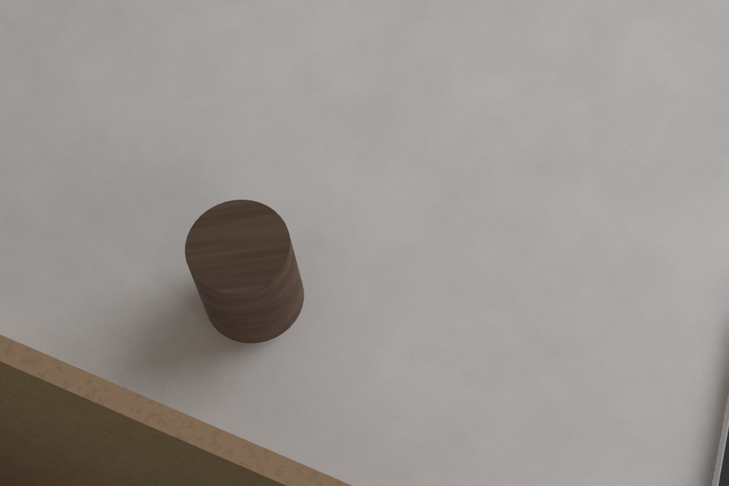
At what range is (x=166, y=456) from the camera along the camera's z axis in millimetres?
472

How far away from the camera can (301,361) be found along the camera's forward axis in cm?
64.4

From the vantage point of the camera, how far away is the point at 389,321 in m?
0.648

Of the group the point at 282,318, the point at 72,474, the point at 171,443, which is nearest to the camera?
the point at 171,443

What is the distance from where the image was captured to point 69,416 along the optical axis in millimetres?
484

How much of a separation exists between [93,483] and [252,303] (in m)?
0.102

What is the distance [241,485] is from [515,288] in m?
0.215

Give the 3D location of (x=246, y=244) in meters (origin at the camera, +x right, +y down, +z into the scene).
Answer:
(-0.044, 0.001, 0.619)

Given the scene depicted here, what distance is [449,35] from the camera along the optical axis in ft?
2.322

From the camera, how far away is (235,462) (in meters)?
0.445

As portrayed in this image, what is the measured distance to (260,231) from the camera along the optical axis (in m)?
0.621

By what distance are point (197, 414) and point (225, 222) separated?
75 mm

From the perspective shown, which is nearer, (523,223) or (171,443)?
(171,443)

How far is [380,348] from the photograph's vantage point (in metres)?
0.643

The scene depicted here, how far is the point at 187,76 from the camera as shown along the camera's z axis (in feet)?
2.328

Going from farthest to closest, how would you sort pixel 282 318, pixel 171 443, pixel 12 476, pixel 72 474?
pixel 282 318 > pixel 12 476 > pixel 72 474 > pixel 171 443

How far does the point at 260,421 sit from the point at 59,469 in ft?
0.333

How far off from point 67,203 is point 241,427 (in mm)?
126

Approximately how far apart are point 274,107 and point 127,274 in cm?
9.5

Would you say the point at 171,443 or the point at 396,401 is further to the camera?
the point at 396,401

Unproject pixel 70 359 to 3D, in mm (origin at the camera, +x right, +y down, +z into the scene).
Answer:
(-115, 45, 652)

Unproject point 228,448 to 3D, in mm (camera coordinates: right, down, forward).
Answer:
(-36, 55, 447)
